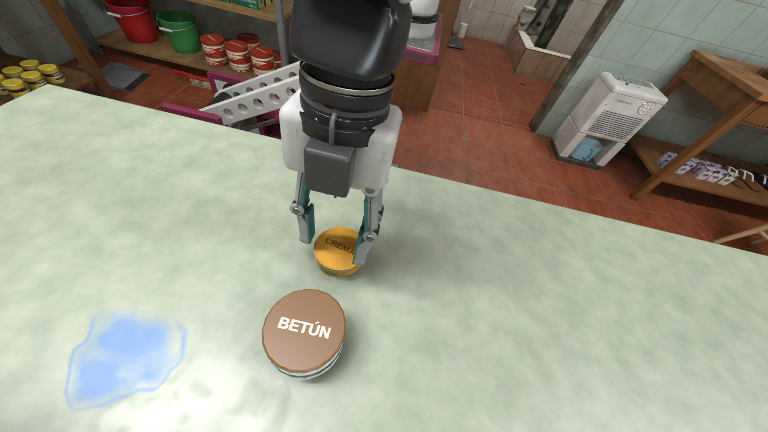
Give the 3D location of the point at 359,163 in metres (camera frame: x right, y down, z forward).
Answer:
(-0.018, -0.039, 0.204)

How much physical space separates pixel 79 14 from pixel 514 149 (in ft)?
9.96

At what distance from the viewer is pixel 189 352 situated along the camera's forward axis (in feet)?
0.85

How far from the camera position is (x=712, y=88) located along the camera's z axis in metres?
1.56

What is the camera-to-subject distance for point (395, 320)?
310mm

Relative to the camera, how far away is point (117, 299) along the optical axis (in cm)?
27.8

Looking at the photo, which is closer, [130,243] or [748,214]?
[130,243]

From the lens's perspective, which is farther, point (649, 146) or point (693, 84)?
point (649, 146)

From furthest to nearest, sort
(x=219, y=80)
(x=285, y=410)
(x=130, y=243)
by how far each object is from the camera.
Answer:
(x=219, y=80)
(x=130, y=243)
(x=285, y=410)

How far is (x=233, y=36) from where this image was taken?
6.833ft

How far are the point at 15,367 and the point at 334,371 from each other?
26.5cm

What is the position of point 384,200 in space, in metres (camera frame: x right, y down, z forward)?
(0.001, -0.024, 0.422)

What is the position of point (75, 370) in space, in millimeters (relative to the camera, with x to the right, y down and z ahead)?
(-265, 133, 238)

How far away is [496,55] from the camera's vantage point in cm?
329.9

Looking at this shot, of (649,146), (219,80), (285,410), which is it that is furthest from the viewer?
(649,146)

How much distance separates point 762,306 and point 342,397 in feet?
2.04

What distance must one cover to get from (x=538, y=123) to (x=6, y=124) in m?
2.59

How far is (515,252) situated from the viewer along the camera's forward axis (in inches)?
15.75

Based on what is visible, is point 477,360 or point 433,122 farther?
point 433,122

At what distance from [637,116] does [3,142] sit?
2.56 m

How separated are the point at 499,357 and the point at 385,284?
0.483 ft

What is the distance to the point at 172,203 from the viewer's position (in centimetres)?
35.8

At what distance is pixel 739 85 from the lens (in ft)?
4.63
